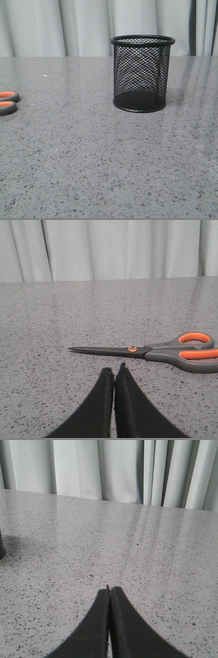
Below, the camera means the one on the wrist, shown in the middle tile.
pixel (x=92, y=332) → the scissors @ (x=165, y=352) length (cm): 11.5
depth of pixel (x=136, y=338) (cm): 31.4
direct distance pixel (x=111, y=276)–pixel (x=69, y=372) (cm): 40.8
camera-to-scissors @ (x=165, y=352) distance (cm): 26.3
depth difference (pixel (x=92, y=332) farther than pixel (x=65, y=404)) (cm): 12.0
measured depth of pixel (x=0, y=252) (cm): 53.7
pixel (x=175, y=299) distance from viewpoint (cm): 45.2
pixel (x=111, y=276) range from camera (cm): 60.7
